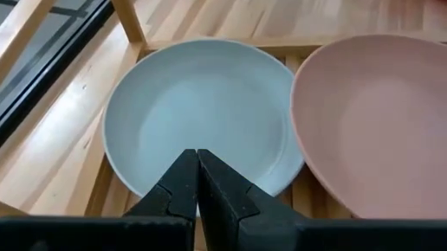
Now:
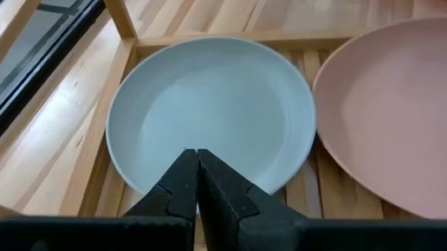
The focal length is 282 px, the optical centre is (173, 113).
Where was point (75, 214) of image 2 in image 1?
[82, 214]
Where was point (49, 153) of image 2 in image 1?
[57, 154]
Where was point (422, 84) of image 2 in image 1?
[432, 92]
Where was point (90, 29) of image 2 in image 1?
[99, 33]
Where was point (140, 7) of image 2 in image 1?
[149, 11]
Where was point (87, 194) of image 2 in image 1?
[94, 195]
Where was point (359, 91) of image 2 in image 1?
[368, 98]
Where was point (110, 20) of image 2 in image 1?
[118, 23]
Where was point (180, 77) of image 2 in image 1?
[188, 81]
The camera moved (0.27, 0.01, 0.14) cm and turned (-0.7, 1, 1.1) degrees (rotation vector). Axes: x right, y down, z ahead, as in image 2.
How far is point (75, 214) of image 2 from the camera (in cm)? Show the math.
Same point in image 1: (82, 214)
Lens distortion: small
Without the rotation = (82, 214) rotated by (0.7, -1, -1.1) degrees = (79, 212)
Disparity in x = 79 - 75 = 4 px, too small to triangulate
Depth ≈ 25.3 cm
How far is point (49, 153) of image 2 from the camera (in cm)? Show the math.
Same point in image 1: (57, 154)
Lens distortion: small
Without the rotation = (57, 154) rotated by (0.7, -1, -1.1) degrees = (52, 153)
Disparity in x = 52 - 49 = 3 px, too small to triangulate
Depth ≈ 31.9 cm
